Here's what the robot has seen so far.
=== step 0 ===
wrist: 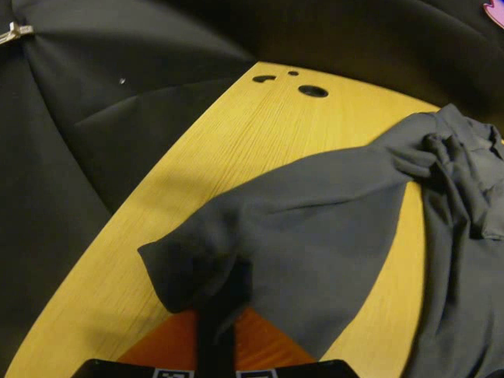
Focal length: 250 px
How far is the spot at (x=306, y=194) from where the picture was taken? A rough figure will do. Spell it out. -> Twenty-two centimetres.
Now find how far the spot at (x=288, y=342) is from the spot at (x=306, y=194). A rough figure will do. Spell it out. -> Fifteen centimetres.
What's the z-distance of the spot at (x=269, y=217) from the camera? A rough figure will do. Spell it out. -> Twenty centimetres.
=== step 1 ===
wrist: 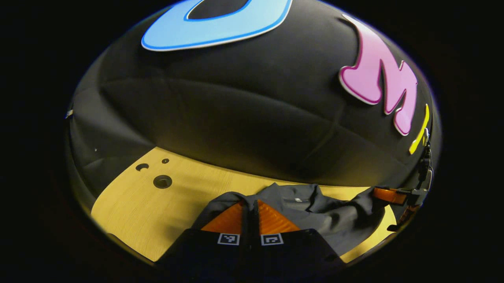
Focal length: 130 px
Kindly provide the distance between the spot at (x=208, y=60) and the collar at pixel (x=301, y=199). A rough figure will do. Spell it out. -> Forty-one centimetres.
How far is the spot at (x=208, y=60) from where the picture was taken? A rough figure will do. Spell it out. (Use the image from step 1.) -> Fifteen centimetres.
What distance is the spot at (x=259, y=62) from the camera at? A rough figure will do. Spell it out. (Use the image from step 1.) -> Fifteen centimetres.
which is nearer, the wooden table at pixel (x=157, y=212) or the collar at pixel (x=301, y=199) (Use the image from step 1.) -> The wooden table.
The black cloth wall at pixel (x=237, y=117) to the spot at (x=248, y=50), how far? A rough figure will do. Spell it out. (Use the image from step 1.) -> Thirteen centimetres.
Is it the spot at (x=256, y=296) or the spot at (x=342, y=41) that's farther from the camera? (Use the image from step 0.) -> The spot at (x=342, y=41).
